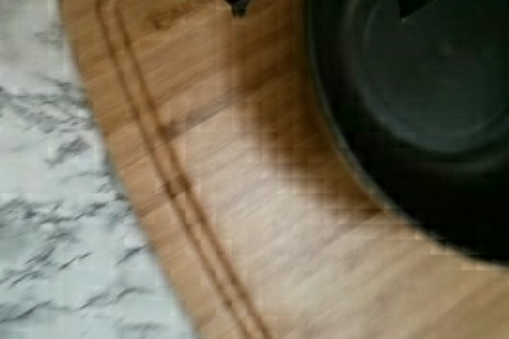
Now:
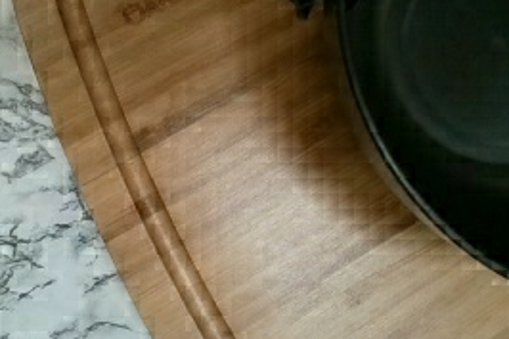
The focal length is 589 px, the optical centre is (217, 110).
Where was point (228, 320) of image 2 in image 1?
[243, 284]
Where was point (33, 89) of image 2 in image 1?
[72, 86]
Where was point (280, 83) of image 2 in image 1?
[287, 82]
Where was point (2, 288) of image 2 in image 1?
[45, 260]
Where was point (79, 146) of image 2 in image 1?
[117, 136]
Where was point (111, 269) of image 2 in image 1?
[142, 241]
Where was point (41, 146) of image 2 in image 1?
[79, 136]
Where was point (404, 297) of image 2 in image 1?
[391, 264]
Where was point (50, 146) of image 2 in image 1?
[87, 136]
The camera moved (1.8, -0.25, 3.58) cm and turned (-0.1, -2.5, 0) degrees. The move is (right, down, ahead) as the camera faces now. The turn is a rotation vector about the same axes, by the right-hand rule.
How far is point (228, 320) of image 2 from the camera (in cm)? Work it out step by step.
In image 1: (243, 284)
Lens distortion: small
Corrected for the turn = (243, 284) rotated by (0.1, 2.5, 0) degrees = (269, 283)
Parallax in x = 269 - 228 = 41 px
Pixels from centre = 269 - 217 = 52 px
Depth = (focal length * move right - pixels from centre * move ahead) / parallax = (589 * 1.8 - 52 * 3.58) / 41 = (1060.2 - 186.16) / 41 = 874.04 / 41 = 21.3 cm
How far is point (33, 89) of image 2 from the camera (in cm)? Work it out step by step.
In image 1: (72, 86)
Lens distortion: small
Corrected for the turn = (72, 86) rotated by (0.1, 2.5, 0) degrees = (99, 85)
Parallax in x = 99 - 33 = 66 px
Pixels from centre = 99 - 217 = -118 px
Depth = (focal length * move right - pixels from centre * move ahead) / parallax = (589 * 1.8 - (-118) * 3.58) / 66 = (1060.2 - (-422.44)) / 66 = 1482.64 / 66 = 22.5 cm
